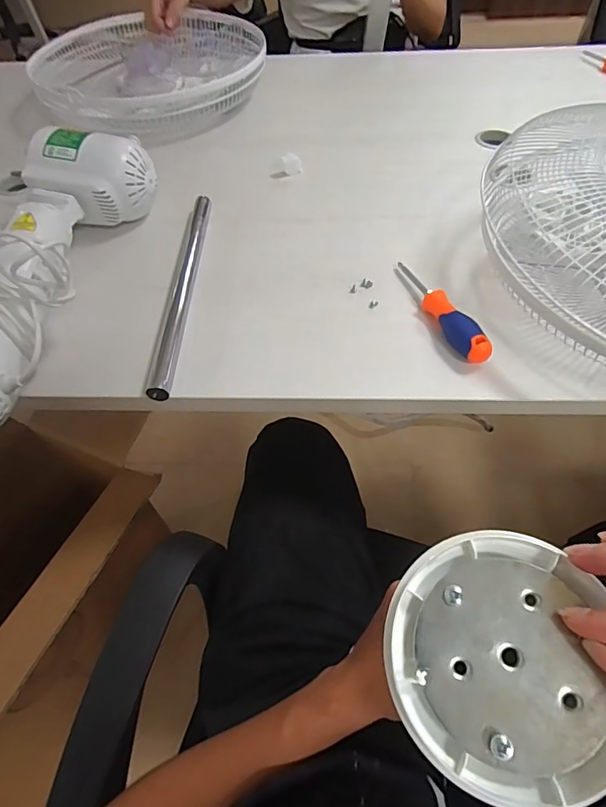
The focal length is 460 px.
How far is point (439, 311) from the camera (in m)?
0.52
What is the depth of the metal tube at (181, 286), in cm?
58.0
